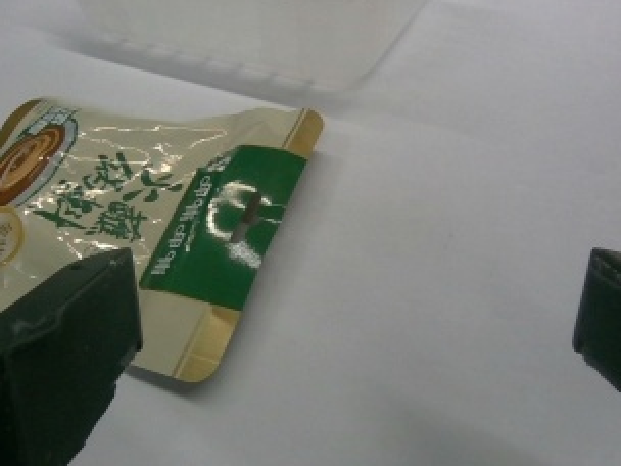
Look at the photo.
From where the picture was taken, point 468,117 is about 23.0 centimeters away.
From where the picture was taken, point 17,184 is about 20.8 centimeters away.
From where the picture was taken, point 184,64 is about 28.4 centimeters away.
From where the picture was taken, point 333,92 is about 25.1 centimeters away.
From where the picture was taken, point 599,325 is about 8.0 centimeters away.
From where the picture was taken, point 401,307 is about 16.8 centimeters away.
